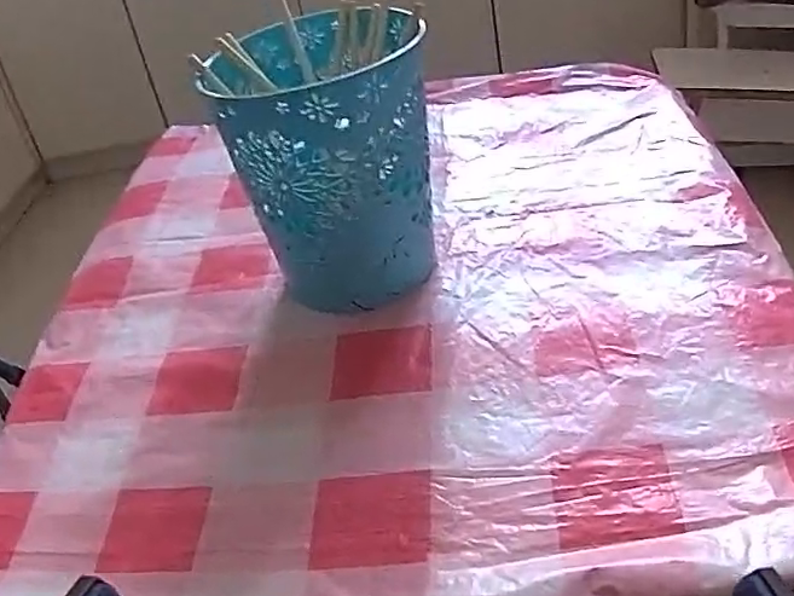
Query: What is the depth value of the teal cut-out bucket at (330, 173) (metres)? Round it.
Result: 0.38 m
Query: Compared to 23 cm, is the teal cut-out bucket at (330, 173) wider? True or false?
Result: false
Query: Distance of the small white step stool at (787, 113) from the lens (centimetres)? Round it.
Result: 98 cm
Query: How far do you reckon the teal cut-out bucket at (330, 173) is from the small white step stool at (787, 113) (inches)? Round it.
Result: 35 in
